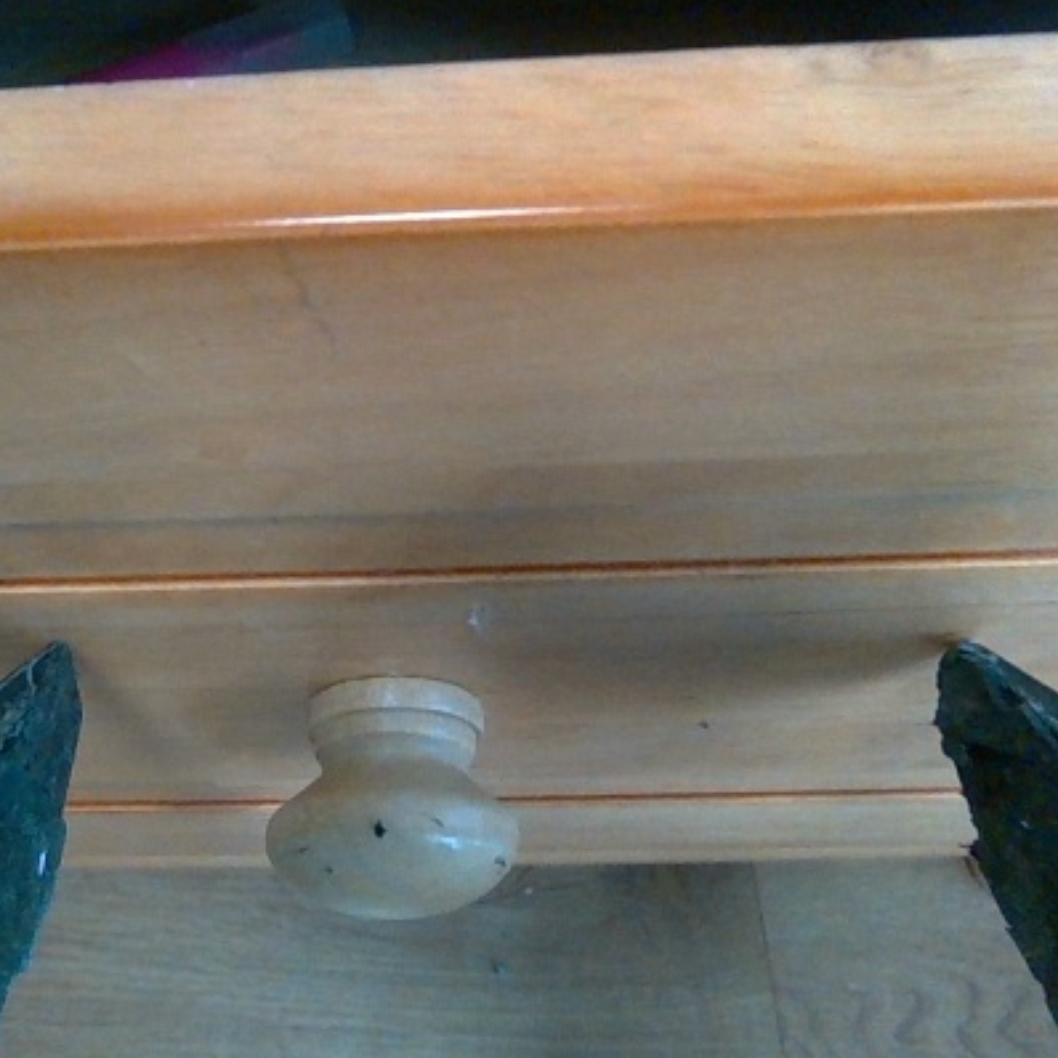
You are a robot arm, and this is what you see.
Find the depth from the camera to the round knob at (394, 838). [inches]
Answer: 3.6 inches.
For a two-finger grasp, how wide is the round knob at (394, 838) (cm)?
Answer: 1.8 centimeters.
